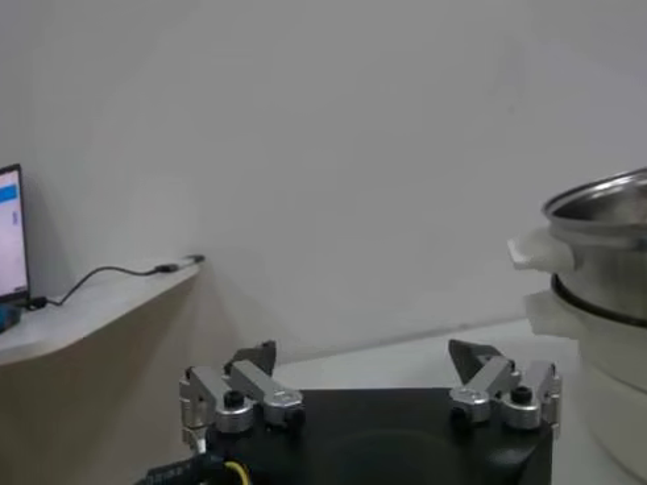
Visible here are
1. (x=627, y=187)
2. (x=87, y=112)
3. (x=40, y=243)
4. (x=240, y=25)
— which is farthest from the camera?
(x=40, y=243)

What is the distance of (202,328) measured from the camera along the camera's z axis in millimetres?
786

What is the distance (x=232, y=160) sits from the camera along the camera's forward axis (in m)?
0.719

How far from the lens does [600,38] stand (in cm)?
59.3

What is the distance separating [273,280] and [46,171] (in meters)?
0.447

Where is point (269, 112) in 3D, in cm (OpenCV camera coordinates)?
(-8.5, -20.6, 69.4)

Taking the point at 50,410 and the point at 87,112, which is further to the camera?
the point at 50,410

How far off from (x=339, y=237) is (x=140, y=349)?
43.4 cm

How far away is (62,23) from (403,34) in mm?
556

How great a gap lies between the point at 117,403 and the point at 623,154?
0.977m

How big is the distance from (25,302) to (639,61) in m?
0.997

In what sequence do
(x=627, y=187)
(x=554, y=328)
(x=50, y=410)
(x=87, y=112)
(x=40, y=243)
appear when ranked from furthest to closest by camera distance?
(x=50, y=410)
(x=40, y=243)
(x=87, y=112)
(x=627, y=187)
(x=554, y=328)

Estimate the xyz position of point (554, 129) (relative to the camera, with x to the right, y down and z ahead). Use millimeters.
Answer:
(342, -167, 626)

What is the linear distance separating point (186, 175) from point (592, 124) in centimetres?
63.9

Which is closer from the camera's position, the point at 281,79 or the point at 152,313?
the point at 281,79

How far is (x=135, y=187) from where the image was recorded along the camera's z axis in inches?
29.82

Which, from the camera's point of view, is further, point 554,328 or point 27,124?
point 27,124

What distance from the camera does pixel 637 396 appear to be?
30.5cm

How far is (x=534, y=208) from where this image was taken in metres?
0.652

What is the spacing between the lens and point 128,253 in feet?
2.567

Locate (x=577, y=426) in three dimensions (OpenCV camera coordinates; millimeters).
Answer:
(252, 182, 413)

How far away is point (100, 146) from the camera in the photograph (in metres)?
0.754

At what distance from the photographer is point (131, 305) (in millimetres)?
563
